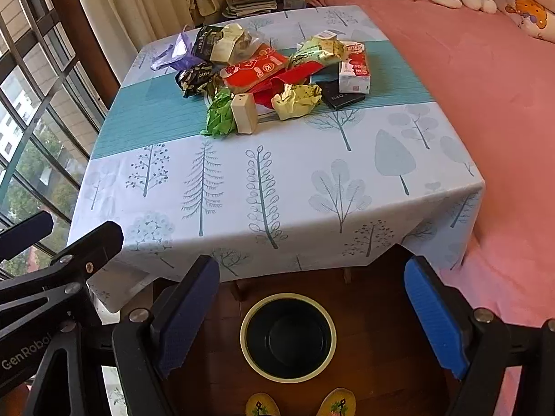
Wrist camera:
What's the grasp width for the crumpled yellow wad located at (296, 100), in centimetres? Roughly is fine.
6
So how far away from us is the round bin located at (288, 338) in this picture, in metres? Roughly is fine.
0.79
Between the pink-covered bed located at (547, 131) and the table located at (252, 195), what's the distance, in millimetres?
901
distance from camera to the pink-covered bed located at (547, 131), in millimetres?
658
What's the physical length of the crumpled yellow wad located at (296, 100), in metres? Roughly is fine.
0.09
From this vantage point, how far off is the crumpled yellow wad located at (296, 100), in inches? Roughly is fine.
17
